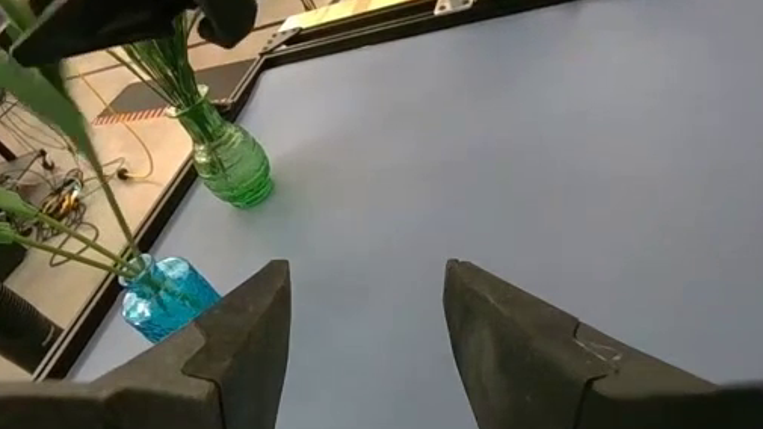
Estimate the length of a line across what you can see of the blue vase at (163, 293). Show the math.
Actual size: about 6.2 cm
Opposite edges: (130, 326), (193, 266)
Apparent size = sqrt((193 - 130)^2 + (326 - 266)^2) = 87 px
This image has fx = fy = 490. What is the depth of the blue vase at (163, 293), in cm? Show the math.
Depth = focal length * actual size / apparent size = 490 * 6.2 / 87 = 34.9 cm
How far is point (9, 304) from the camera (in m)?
1.261
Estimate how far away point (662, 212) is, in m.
0.337
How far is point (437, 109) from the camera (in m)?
0.527
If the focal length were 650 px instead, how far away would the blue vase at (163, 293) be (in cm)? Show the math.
Depth = focal length * actual size / apparent size = 650 * 6.2 / 87 = 46.3 cm
